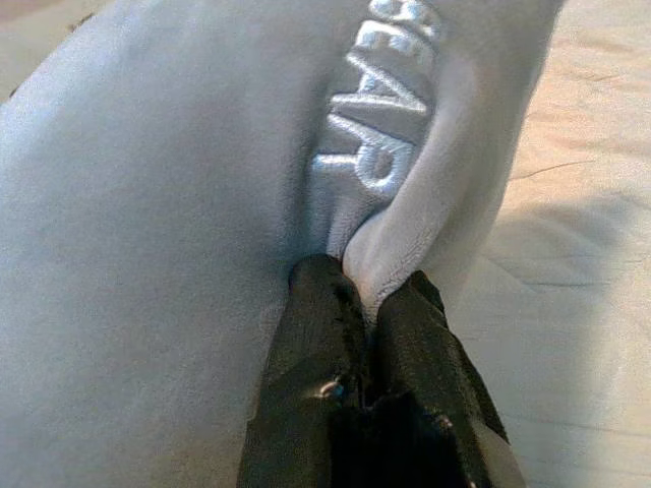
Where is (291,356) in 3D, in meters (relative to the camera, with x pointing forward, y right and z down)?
(0.064, -0.005, 0.018)

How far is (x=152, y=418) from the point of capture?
0.074 metres

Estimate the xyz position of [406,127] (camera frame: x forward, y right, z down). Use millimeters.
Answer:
(89, 18, -25)

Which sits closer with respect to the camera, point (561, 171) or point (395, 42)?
point (395, 42)

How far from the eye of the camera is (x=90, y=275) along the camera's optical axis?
84mm

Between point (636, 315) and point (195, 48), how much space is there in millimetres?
275

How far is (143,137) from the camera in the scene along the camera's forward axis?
0.092 meters

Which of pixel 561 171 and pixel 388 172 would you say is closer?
pixel 388 172

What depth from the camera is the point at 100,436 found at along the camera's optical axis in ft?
0.241

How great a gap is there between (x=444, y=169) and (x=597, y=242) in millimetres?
264

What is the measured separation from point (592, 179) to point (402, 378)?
0.353 metres

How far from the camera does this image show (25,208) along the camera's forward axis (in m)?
0.087

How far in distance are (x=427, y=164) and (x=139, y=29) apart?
7.8 centimetres

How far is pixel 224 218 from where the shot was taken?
0.092 metres

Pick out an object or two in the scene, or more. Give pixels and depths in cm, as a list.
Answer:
- lettering (379, 136): 9.0 cm

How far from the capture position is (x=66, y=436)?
7.4 cm

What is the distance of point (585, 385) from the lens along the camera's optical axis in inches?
9.02

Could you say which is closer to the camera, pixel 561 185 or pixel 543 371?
pixel 543 371
